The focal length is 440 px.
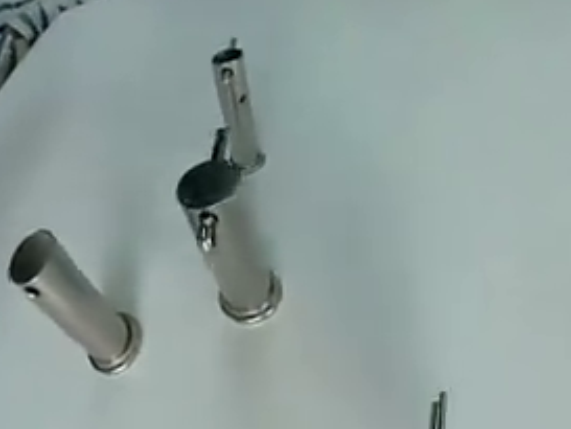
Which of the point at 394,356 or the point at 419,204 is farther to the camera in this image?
the point at 419,204

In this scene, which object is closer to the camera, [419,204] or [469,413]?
[469,413]

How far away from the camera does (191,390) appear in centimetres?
15.6

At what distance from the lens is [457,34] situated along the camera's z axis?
308mm

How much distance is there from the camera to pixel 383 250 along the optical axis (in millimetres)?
184

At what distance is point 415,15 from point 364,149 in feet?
0.594

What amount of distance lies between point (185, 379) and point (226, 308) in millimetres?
33

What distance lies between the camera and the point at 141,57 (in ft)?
1.106

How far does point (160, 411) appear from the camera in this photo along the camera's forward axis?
0.153 meters

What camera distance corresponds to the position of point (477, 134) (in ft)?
0.748

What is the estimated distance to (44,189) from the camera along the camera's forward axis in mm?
250

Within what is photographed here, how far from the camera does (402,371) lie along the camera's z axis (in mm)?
149

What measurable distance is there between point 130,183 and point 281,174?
85mm

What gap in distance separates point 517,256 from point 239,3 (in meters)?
0.334

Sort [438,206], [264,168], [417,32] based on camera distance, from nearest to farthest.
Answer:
[438,206], [264,168], [417,32]

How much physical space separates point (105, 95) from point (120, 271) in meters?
0.169

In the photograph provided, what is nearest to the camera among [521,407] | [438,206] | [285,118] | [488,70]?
[521,407]

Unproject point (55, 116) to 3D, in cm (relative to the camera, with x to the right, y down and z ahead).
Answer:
(-18.1, -8.3, 30.5)

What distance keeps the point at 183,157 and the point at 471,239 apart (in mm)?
156

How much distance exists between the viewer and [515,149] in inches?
8.60

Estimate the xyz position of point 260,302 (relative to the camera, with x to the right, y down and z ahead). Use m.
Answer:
(-0.010, 0.033, 0.167)

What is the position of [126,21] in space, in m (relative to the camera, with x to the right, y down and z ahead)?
(-0.170, -0.199, 0.402)

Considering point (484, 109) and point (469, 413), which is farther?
point (484, 109)
